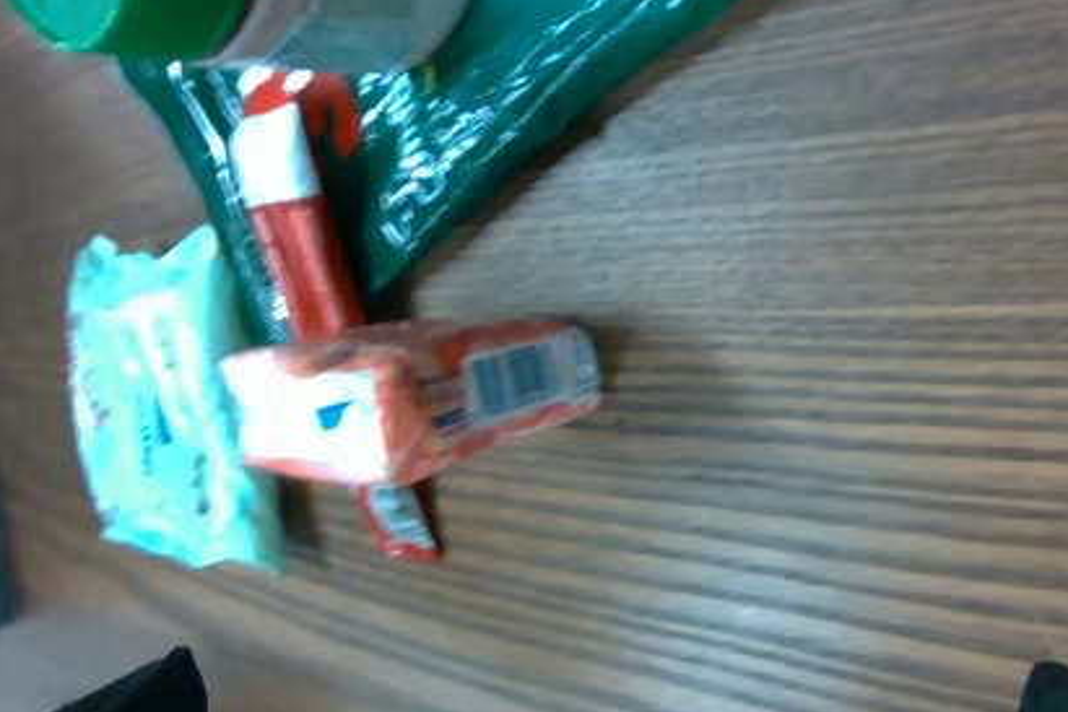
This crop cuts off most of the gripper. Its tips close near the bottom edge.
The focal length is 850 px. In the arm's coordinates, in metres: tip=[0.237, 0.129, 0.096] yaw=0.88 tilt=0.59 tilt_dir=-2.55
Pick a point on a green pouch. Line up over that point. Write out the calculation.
Green pouch: at (570, 27)
Going straight down, the gripper lands at: (882, 442)
Gap right in the picture: about -0.073 m
Gap up in the picture: about 0.088 m
Picture right, in the arm's axes = (cos(yaw), sin(yaw)) = (cos(0.88), sin(0.88)) = (0.637, 0.771)
Picture up, in the arm's axes = (-sin(yaw), cos(yaw)) = (-0.771, 0.637)
Move = gap right * picture right + gap up * picture up = -0.073 * (0.637, 0.771) + 0.088 * (-0.771, 0.637) = (-0.114, 0.000) m
Target = tip + move = (0.237, 0.129) + (-0.114, 0.000) = (0.123, 0.129) m
Distance to move = sqrt((-0.114)^2 + 0.000^2) = 0.114 m
Already lined up (within 0.02 m)? 0.114 >= 0.02, so no
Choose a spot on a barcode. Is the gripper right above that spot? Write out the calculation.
Barcode: at (510, 380)
Going straight down, the gripper lands at: (882, 442)
Gap right in the picture: about -0.076 m
Gap up in the picture: about 0.010 m
Picture right, in the arm's axes = (cos(yaw), sin(yaw)) = (cos(0.88), sin(0.88)) = (0.637, 0.771)
Picture up, in the arm's axes = (-sin(yaw), cos(yaw)) = (-0.771, 0.637)
Move = gap right * picture right + gap up * picture up = -0.076 * (0.637, 0.771) + 0.010 * (-0.771, 0.637) = (-0.056, -0.052) m
Target = tip + move = (0.237, 0.129) + (-0.056, -0.052) = (0.181, 0.077) m
Distance to move = sqrt((-0.056)^2 + (-0.052)^2) = 0.076 m
Lined up (within 0.02 m)? 0.076 >= 0.02, so no
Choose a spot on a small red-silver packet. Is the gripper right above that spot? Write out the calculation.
Small red-silver packet: at (372, 406)
Going straight down, the gripper lands at: (882, 442)
Gap right in the picture: about -0.083 m
Gap up in the picture: about 0.012 m
Picture right, in the arm's axes = (cos(yaw), sin(yaw)) = (cos(0.88), sin(0.88)) = (0.637, 0.771)
Picture up, in the arm's axes = (-sin(yaw), cos(yaw)) = (-0.771, 0.637)
Move = gap right * picture right + gap up * picture up = -0.083 * (0.637, 0.771) + 0.012 * (-0.771, 0.637) = (-0.062, -0.056) m
Target = tip + move = (0.237, 0.129) + (-0.062, -0.056) = (0.175, 0.073) m
Distance to move = sqrt((-0.062)^2 + (-0.056)^2) = 0.084 m
Lined up (within 0.02 m)? 0.084 >= 0.02, so no
